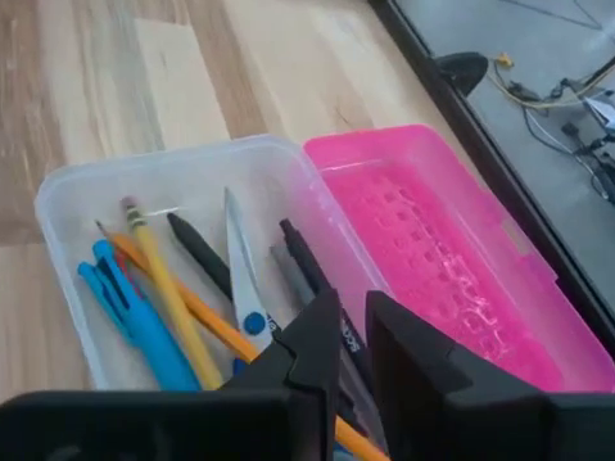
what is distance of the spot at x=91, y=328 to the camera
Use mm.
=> 181 mm
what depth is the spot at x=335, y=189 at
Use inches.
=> 11.1 in
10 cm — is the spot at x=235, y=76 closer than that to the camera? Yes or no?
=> No
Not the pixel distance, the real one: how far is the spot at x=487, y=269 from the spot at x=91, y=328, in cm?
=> 24.7 cm
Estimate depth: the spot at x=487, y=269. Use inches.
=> 11.5 in
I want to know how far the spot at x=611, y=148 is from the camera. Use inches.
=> 106.7 in
